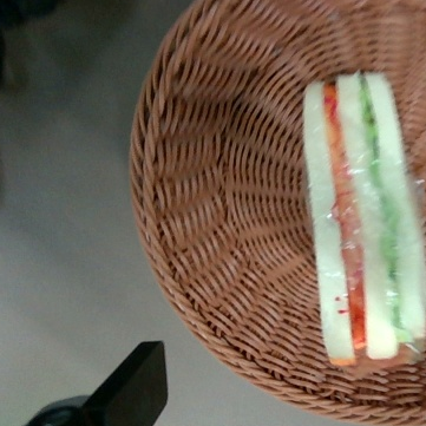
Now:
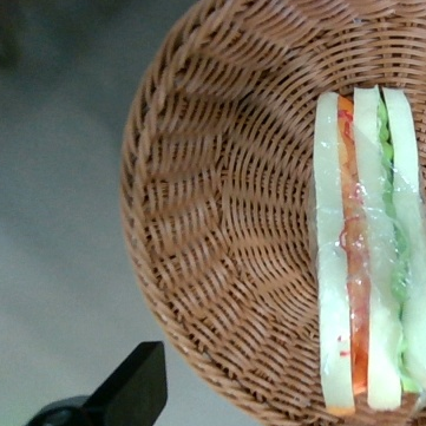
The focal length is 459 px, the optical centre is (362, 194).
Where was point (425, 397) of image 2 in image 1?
[419, 345]
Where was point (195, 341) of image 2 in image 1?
[213, 328]
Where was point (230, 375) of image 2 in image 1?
[248, 357]
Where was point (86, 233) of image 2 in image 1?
[103, 239]
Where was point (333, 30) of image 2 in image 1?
[312, 25]
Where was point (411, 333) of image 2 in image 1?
[402, 288]
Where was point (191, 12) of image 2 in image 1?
[181, 20]
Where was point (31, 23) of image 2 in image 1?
[36, 48]
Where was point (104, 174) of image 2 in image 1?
[115, 182]
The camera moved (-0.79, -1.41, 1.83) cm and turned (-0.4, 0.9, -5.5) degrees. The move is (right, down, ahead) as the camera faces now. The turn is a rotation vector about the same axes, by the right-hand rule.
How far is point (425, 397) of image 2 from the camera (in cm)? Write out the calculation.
In image 1: (419, 345)
Lens distortion: small
With the camera's turn undone = (419, 345) rotated by (0.4, -0.9, 5.5) degrees = (397, 346)
Disparity in y = 346 - 397 = -51 px
Pixels from centre = 346 - 194 = 152 px
Depth = (focal length * move down - pixels from centre * move ahead) / disparity = (459 * (-1.41) - 152 * 1.83) / (-51) = (-647.19 - 278.16) / (-51) = -925.35 / (-51) = 18.1 cm
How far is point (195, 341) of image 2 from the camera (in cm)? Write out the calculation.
In image 1: (213, 328)
Lens distortion: small
With the camera's turn undone = (213, 328) rotated by (0.4, -0.9, 5.5) degrees = (193, 310)
Disparity in y = 310 - 341 = -31 px
Pixels from centre = 310 - 194 = 116 px
Depth = (focal length * move down - pixels from centre * move ahead) / disparity = (459 * (-1.41) - 116 * 1.83) / (-31) = (-647.19 - 212.28) / (-31) = -859.47 / (-31) = 27.7 cm
